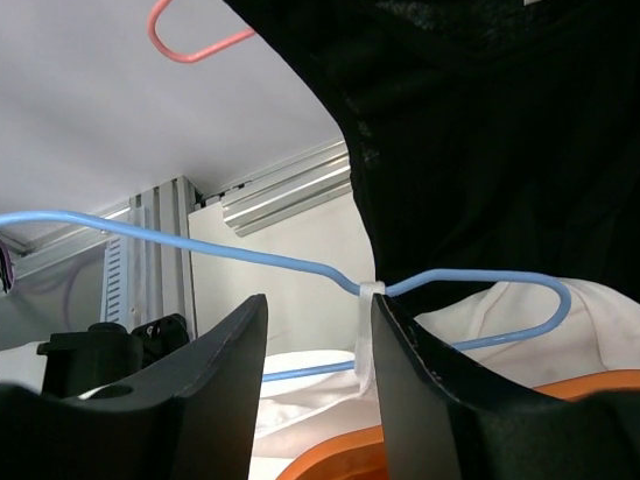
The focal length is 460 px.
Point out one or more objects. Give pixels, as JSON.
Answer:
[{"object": "blue wire", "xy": [238, 253]}, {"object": "white strap", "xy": [363, 318]}, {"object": "pink hanger", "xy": [215, 49]}]

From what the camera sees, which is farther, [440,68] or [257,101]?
[257,101]

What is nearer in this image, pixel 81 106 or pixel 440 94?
pixel 440 94

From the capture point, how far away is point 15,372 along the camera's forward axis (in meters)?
0.339

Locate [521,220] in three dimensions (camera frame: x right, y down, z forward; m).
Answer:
(0.168, -0.016, 0.377)

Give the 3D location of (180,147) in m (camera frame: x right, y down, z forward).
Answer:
(-0.182, -0.120, 0.596)

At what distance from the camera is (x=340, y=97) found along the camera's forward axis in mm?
282

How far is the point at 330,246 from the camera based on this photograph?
1.658 ft

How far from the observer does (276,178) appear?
1.735 ft

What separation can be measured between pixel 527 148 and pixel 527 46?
84 millimetres

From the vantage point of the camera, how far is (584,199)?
35.6 centimetres

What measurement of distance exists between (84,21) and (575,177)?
1.522ft

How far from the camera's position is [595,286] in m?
0.343

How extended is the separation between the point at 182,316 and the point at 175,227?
5.33 inches

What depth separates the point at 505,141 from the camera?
1.046ft

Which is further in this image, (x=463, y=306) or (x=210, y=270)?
(x=210, y=270)

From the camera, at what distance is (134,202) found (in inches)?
25.48

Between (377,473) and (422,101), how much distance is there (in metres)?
0.245
